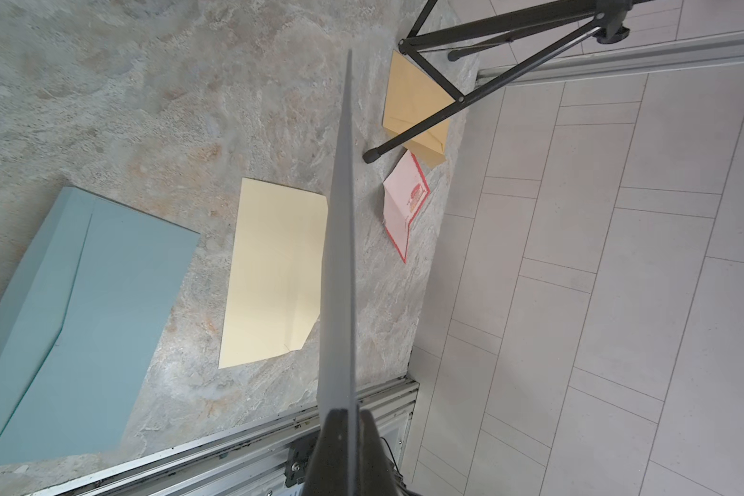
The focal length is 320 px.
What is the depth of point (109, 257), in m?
0.28
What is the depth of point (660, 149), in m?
0.56
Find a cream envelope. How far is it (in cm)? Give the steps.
Pixel: (278, 245)
Edge pixels: (266, 358), (287, 187)
Apparent size = sqrt((287 - 266)^2 + (358 - 187)^2) = 172 px
Actual size: about 22.1 cm
Depth = focal length * actual size / apparent size = 320 * 22.1 / 172 = 41.1 cm
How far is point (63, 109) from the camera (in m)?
0.24
